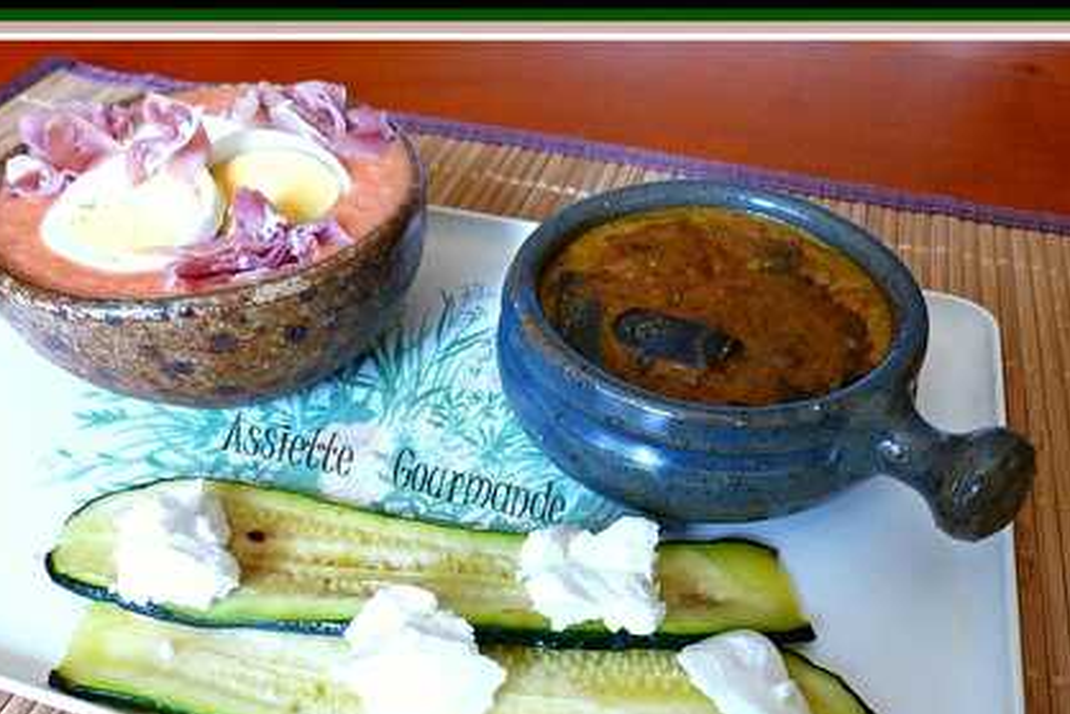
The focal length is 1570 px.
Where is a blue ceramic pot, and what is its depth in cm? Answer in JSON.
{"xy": [748, 438], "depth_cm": 39.8}
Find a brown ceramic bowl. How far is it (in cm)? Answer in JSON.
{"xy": [216, 318], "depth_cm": 41.3}
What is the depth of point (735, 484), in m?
0.409
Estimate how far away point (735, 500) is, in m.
0.414
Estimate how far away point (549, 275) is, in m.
0.443
